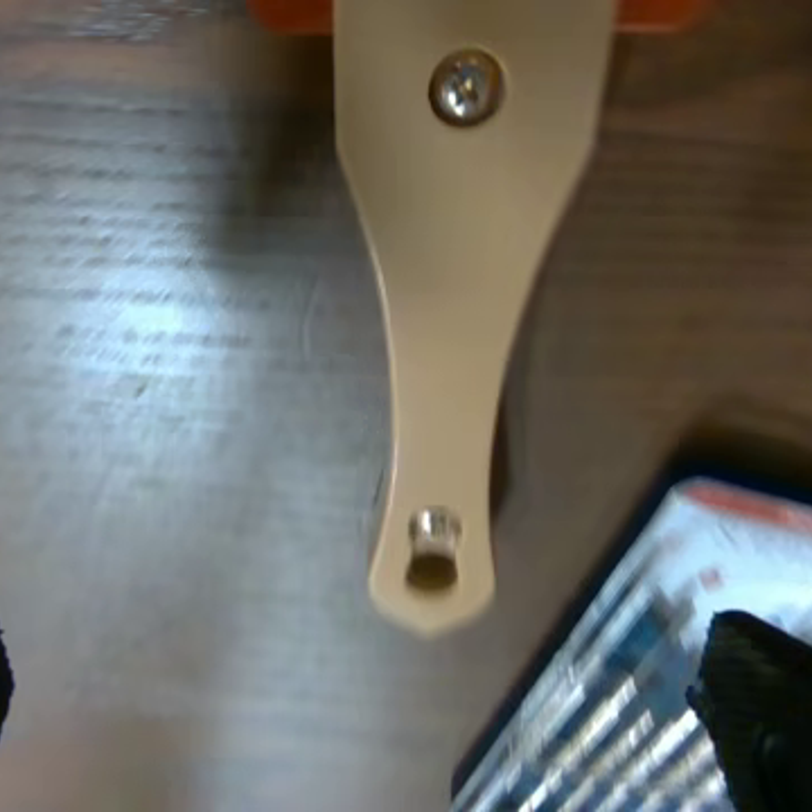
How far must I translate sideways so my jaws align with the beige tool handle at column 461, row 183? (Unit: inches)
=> Right by 0.6 inches.
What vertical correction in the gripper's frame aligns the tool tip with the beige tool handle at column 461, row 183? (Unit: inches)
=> Up by 2.2 inches.
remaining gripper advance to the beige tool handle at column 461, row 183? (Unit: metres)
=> 0.030 metres.
